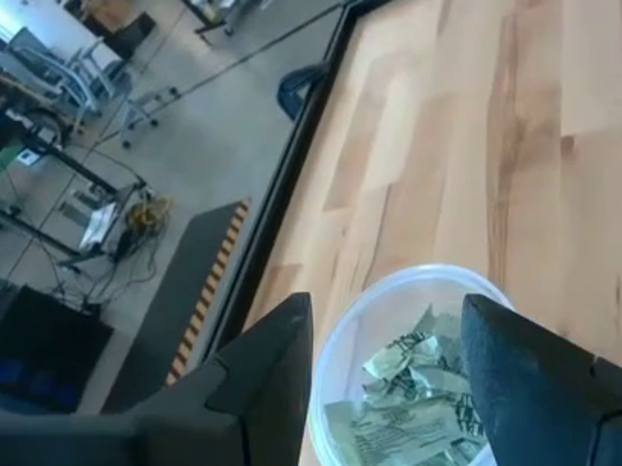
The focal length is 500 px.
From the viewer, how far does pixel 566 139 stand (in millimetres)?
326

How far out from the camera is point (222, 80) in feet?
12.007

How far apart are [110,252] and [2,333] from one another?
831 millimetres

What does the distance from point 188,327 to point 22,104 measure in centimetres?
181.9

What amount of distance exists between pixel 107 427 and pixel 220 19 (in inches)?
171.04

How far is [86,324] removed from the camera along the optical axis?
8.203ft

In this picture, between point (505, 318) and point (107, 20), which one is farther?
point (107, 20)

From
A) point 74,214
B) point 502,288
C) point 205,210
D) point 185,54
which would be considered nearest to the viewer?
point 502,288

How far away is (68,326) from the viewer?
2.438 meters

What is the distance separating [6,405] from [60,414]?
0.711ft

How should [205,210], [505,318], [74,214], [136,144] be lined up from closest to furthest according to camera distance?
[505,318] → [205,210] → [74,214] → [136,144]

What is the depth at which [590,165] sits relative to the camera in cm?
30.2

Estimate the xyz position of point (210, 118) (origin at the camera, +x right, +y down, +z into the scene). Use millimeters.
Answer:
(-668, -767, 3355)

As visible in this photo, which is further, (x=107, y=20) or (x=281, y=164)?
(x=107, y=20)

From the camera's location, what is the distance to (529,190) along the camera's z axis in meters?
0.323

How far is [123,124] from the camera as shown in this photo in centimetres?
395.7

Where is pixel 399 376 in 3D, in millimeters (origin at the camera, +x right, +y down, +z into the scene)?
(40, 64, 219)

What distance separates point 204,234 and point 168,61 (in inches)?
105.49

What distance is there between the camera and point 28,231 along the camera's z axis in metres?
3.234

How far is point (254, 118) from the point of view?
9.468 ft

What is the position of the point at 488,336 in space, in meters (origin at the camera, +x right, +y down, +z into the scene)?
(0.032, 0.019, 0.087)

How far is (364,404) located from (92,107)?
4244 millimetres

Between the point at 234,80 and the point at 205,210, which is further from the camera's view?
the point at 234,80
